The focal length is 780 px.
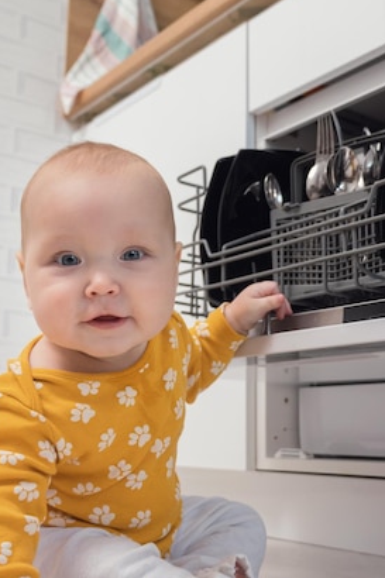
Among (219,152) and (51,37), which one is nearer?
(219,152)

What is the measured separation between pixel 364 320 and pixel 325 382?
466 mm

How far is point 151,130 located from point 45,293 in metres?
0.98

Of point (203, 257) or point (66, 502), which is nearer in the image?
point (66, 502)

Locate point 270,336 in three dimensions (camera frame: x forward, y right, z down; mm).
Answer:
(888, 88, 54)

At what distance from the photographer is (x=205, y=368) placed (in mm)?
927

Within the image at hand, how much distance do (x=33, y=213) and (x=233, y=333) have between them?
30 centimetres

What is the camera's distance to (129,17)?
197 cm

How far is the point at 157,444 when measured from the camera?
78 cm

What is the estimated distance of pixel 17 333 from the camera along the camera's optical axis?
1850 millimetres

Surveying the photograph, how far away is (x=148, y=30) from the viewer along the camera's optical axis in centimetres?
202

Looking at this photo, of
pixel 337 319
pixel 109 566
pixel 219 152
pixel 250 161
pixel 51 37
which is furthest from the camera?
pixel 51 37

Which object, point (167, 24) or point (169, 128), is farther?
point (167, 24)

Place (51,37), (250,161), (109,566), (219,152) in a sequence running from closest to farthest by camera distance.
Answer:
(109,566)
(250,161)
(219,152)
(51,37)

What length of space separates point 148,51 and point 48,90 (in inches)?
17.0

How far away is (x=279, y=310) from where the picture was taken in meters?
0.89

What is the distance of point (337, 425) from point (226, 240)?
0.37 metres

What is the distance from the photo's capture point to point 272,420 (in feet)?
4.17

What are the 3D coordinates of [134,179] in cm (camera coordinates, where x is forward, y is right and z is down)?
(73, -5, -10)

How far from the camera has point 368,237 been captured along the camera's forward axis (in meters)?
0.80

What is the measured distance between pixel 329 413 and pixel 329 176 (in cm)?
42

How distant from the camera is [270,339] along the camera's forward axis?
2.91 ft

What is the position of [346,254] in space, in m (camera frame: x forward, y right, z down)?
(0.76, 0.15, -0.03)
